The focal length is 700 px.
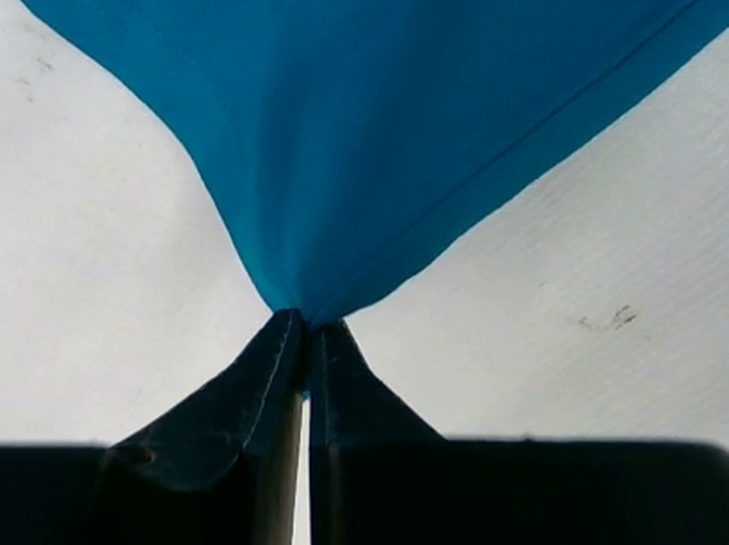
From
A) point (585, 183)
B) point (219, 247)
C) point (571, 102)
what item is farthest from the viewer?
point (219, 247)

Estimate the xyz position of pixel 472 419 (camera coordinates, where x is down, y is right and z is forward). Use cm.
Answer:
(5.3, 3.8, 25.3)

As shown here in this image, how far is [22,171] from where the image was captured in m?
0.214

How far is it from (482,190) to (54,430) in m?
0.210

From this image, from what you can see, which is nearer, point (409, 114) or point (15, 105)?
point (409, 114)

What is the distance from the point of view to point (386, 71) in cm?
17.1

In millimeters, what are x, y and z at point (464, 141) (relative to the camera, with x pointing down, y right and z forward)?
(-34, 25, 177)

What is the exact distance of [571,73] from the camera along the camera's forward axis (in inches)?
6.62

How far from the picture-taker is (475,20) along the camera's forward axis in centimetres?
16.3

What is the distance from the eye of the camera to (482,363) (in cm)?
23.6

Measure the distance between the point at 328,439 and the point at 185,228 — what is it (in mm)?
153

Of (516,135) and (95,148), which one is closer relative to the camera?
(516,135)

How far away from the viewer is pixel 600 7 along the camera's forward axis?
6.30 inches

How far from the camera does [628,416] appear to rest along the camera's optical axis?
9.53 inches

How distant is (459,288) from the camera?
21.9 cm

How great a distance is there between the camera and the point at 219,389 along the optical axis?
98 millimetres

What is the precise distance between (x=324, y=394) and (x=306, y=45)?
0.348 ft

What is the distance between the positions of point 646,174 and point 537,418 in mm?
98

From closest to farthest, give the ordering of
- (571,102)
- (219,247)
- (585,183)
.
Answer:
(571,102) → (585,183) → (219,247)

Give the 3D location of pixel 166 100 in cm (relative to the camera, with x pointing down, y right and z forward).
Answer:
(-4.9, -5.6, 19.2)

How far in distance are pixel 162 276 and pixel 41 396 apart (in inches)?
3.59

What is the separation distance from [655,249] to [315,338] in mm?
114
